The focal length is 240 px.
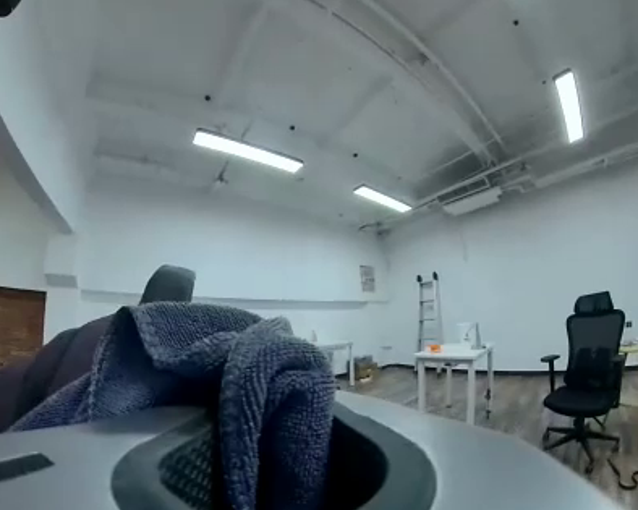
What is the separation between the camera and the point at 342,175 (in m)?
3.856

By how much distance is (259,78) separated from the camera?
85.37 inches

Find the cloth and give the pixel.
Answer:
[235,389]

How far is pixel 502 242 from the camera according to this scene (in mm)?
3693

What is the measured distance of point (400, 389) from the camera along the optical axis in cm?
348.3

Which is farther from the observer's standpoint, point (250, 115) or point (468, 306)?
point (468, 306)

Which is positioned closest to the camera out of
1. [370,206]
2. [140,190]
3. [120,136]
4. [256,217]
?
[120,136]

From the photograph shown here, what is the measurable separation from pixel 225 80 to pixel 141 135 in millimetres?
1294

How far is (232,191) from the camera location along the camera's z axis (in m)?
3.685

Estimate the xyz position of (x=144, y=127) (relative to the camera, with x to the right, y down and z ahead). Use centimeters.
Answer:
(-199.9, -156.8, 227.4)

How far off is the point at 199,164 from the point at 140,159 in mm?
831

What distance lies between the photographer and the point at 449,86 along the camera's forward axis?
2.404 meters

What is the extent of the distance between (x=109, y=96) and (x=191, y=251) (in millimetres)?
2219

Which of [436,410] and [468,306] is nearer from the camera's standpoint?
[436,410]

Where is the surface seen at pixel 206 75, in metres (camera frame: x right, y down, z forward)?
(-1.057, -1.835, 1.985)

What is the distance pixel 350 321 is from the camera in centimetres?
465.9

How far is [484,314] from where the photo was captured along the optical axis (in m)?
3.745

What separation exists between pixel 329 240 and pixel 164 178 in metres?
3.035
